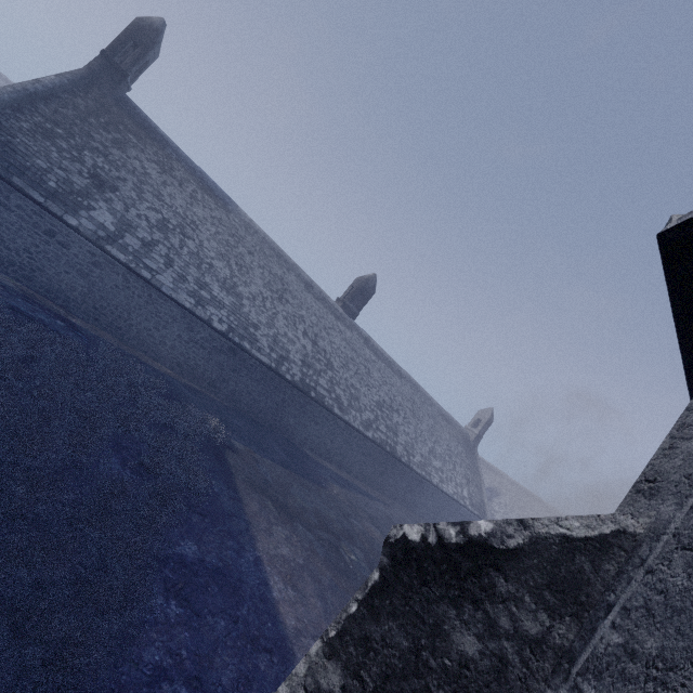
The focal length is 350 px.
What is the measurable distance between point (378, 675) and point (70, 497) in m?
5.90

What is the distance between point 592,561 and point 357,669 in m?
1.64

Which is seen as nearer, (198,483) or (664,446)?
(664,446)

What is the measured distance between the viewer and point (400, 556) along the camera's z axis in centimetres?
247

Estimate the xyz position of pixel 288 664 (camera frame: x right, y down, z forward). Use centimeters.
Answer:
(-107, 587, 640)

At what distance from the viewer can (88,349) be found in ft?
39.8

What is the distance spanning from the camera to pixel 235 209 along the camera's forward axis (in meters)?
21.5

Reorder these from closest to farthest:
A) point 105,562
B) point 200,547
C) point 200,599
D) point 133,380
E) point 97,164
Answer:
point 105,562, point 200,599, point 200,547, point 133,380, point 97,164

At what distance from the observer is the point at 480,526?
7.66 feet

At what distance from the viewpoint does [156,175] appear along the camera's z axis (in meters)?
17.3

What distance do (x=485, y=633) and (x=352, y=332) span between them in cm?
2581

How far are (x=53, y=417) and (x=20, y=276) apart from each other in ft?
30.4

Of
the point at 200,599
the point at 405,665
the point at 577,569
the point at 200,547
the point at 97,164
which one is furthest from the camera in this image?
the point at 97,164

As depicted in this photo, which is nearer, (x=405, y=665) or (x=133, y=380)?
(x=405, y=665)

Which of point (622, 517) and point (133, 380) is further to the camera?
point (133, 380)

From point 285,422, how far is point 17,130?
55.5 feet

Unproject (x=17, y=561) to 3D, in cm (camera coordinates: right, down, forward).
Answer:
(-407, 266, 429)

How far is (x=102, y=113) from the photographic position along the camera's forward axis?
16172 mm

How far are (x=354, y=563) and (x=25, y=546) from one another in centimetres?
1016

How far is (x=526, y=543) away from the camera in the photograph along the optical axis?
2.19m

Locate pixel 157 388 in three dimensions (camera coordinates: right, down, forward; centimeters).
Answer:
(-662, 146, 1213)

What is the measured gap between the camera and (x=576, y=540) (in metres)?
2.09

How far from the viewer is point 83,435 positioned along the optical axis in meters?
7.40
